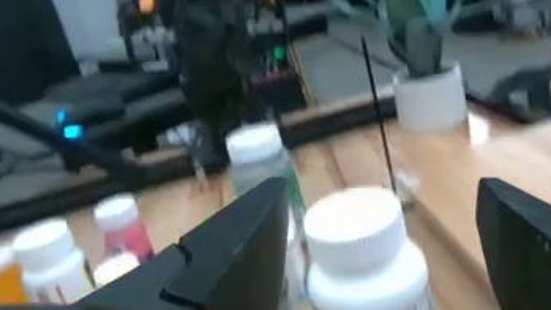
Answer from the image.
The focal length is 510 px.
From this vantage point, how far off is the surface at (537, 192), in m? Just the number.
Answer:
0.387
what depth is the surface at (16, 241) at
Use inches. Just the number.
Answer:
18.1
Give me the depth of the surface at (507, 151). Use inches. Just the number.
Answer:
18.4
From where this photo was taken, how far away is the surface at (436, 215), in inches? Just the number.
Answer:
15.8
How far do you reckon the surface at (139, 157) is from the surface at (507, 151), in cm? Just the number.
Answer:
65.5
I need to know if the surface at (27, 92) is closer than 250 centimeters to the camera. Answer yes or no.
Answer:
no
